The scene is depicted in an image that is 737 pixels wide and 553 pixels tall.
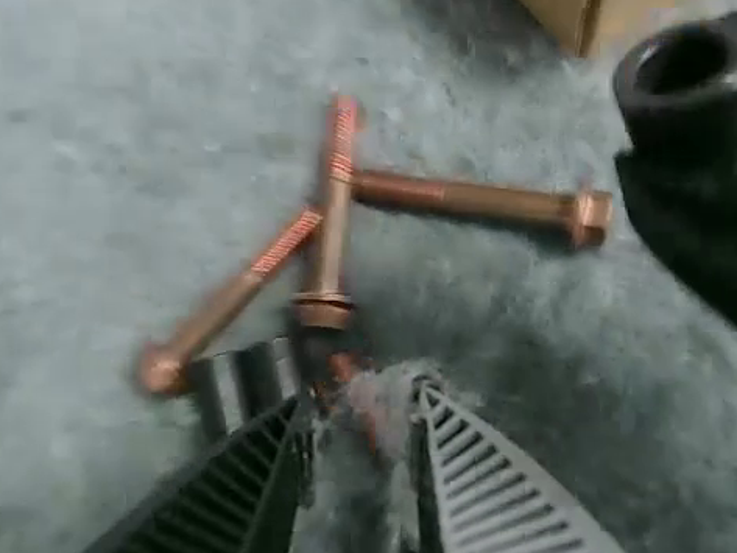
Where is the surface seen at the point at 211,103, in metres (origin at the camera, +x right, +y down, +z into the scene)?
(-0.054, -0.060, 0.244)

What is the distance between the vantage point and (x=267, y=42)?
0.246 m

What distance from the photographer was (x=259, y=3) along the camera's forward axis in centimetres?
25.1

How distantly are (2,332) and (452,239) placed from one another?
0.157 metres

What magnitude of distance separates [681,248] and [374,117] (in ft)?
0.491

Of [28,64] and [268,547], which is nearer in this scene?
[268,547]

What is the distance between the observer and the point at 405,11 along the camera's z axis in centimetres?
23.7

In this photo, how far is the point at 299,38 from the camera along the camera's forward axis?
243 mm

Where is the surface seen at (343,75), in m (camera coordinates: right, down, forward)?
(-0.008, -0.066, 0.236)

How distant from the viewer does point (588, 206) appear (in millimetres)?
191

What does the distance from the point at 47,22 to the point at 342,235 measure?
0.154 m

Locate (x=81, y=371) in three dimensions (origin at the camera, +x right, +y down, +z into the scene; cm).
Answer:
(-9.5, 3.1, 22.9)

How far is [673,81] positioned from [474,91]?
0.123m

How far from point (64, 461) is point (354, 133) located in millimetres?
141

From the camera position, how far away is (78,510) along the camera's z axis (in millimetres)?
217

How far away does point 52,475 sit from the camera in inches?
8.74

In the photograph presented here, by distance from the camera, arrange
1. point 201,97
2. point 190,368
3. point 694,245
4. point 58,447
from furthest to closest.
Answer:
point 201,97 > point 58,447 > point 190,368 > point 694,245

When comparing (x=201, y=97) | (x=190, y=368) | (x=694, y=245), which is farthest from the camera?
(x=201, y=97)

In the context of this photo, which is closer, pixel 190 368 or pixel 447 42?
pixel 190 368

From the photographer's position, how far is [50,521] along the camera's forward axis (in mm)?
218

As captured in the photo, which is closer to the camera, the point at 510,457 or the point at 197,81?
the point at 510,457

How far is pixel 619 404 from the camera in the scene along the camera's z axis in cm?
19.0

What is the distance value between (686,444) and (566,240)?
0.207 feet
